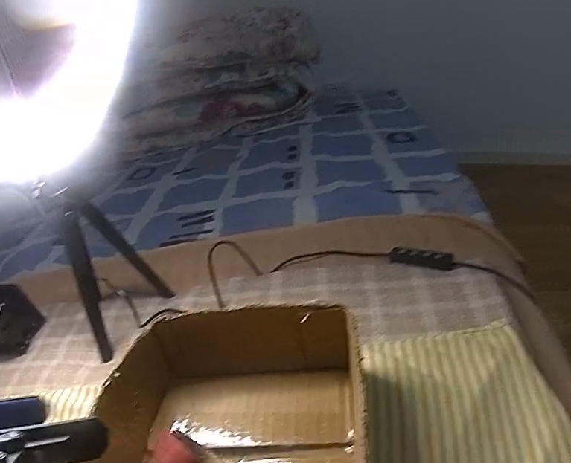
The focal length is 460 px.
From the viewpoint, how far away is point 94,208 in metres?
0.451

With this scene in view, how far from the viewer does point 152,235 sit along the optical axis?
71.5 cm

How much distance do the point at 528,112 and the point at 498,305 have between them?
1.464m

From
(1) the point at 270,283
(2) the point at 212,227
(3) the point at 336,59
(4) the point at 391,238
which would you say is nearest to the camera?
(1) the point at 270,283

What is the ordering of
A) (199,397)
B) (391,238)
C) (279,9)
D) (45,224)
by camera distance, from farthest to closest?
(279,9) → (45,224) → (391,238) → (199,397)

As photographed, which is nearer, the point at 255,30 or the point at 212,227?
the point at 212,227

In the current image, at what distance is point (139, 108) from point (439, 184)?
793mm

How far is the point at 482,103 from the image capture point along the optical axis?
1556 mm

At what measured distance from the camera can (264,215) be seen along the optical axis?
693 millimetres

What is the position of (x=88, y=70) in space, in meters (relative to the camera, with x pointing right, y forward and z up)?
(-0.163, 0.352, 0.147)

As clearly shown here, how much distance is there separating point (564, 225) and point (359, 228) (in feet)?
3.133

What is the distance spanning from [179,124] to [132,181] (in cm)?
23.9

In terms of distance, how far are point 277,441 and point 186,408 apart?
0.279ft

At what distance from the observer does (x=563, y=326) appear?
2.733 feet

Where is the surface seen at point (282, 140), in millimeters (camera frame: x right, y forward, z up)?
(-7, 1059, 216)

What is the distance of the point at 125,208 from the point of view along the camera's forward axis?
849 millimetres

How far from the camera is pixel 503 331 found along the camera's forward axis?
1.149ft

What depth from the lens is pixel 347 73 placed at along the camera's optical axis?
1.542m

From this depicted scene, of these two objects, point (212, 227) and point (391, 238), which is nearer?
point (391, 238)

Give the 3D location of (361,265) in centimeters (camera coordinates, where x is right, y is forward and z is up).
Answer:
(8.2, 49.0, -3.6)

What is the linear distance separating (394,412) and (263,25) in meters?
0.970

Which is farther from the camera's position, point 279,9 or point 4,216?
point 279,9

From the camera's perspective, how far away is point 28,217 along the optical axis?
3.339 ft
